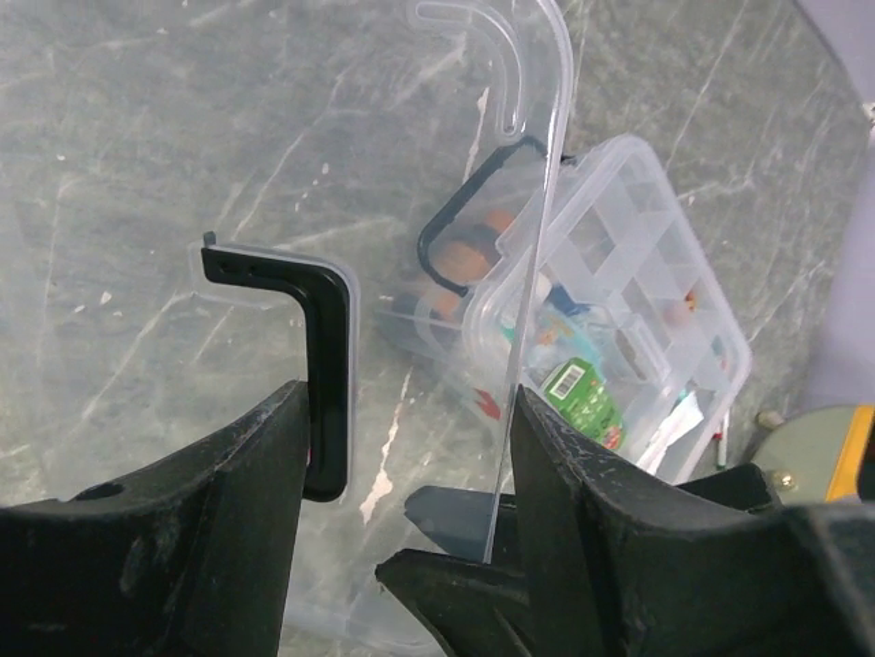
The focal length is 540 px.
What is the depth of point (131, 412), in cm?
29.3
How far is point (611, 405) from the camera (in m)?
0.311
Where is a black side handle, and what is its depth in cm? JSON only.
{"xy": [311, 281], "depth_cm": 13.3}
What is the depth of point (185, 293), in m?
0.300
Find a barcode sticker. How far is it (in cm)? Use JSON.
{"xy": [576, 372], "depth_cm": 29.2}
